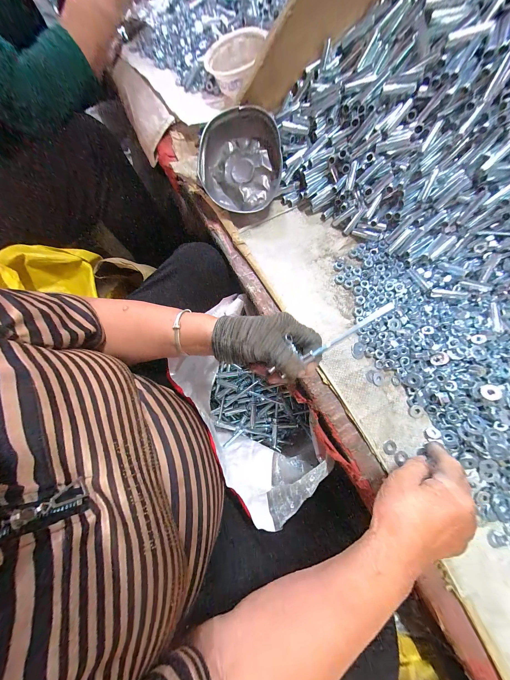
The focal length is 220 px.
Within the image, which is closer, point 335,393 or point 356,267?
point 335,393

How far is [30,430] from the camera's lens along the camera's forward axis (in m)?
0.160

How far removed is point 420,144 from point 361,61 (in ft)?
0.470

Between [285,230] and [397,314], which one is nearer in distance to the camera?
[397,314]

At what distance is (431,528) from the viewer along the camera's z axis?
20.5 centimetres

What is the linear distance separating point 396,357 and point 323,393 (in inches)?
4.58

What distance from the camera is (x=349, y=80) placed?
312 mm

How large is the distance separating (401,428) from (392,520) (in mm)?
123

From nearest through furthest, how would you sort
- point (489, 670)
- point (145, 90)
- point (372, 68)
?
point (489, 670), point (372, 68), point (145, 90)

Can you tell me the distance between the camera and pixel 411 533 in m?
0.206

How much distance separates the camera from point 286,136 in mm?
343

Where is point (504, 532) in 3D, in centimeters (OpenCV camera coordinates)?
(30.6, 23.6, 27.0)

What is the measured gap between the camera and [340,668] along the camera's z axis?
193 millimetres

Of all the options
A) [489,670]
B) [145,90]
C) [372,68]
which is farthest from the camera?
[145,90]

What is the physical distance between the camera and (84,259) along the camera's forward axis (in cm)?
51.9

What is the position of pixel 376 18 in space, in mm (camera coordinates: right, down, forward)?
(164, -435, 297)

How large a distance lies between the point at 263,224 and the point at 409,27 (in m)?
0.289

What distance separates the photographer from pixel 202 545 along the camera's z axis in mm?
277

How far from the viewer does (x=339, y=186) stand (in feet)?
1.124

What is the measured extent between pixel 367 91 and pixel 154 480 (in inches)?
21.79

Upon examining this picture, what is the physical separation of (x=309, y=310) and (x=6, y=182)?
2.047ft

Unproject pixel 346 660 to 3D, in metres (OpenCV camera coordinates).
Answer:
(0.081, 0.281, 0.193)
